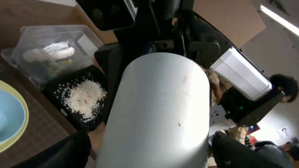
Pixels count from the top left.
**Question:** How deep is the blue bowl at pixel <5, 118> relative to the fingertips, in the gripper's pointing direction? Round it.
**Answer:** 17cm or so.

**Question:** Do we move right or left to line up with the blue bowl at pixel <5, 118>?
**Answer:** I'm going with left.

